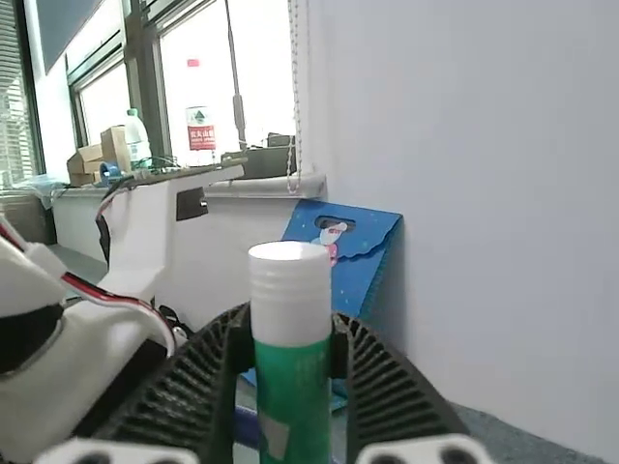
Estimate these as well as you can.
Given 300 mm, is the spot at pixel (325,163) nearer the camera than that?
no
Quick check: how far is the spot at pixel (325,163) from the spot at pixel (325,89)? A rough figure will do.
102 mm
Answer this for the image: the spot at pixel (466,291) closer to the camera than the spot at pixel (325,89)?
yes
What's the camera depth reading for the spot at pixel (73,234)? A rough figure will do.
2056 mm
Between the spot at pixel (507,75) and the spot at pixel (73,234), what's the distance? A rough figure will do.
2112 mm
